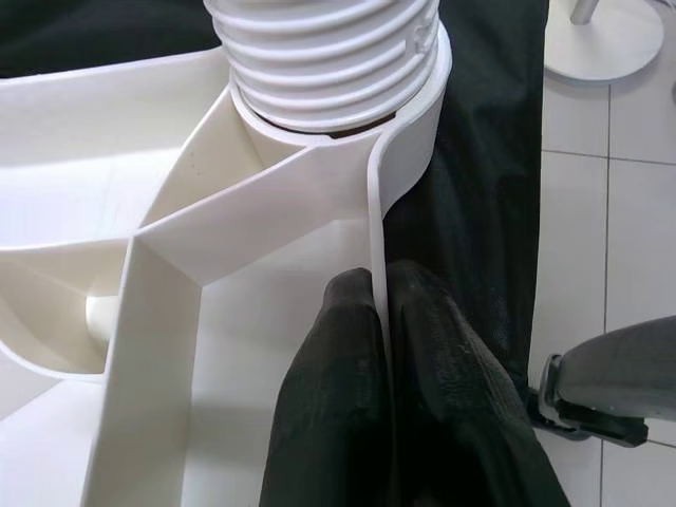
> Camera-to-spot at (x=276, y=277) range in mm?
I'd say 148 mm.
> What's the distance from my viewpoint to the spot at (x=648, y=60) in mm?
863 mm from the camera.
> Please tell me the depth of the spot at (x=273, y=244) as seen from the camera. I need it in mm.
Estimated at 147 mm.
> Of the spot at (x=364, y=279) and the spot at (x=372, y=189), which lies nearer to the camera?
The spot at (x=364, y=279) is in front.
